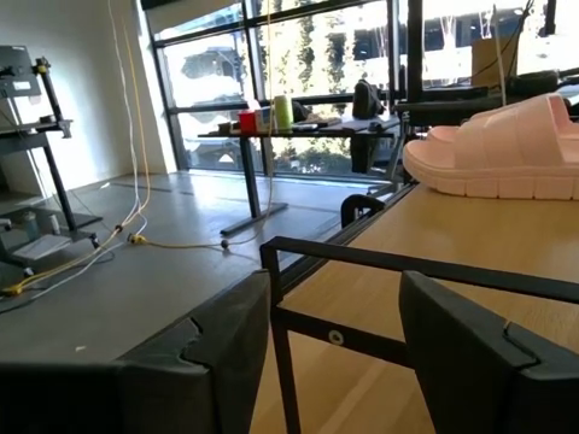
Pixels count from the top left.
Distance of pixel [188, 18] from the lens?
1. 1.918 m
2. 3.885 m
2
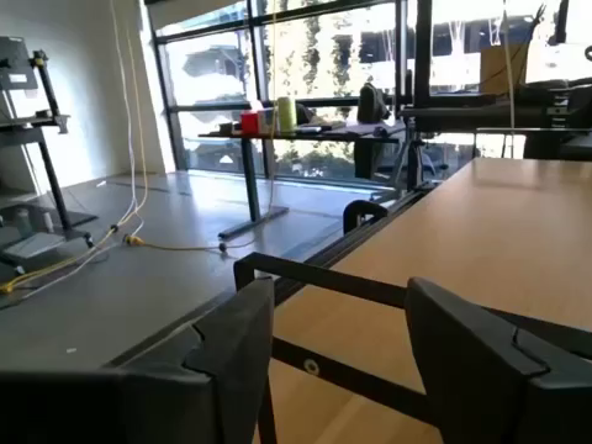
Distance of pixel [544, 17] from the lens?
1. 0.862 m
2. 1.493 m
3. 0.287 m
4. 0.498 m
1
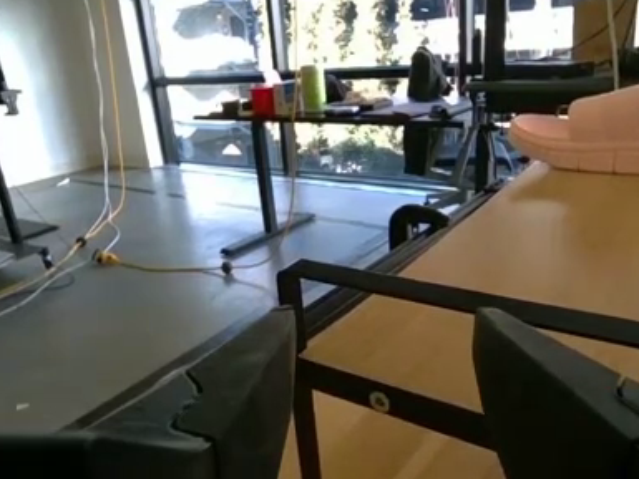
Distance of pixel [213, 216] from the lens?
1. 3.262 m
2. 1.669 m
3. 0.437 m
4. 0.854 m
1
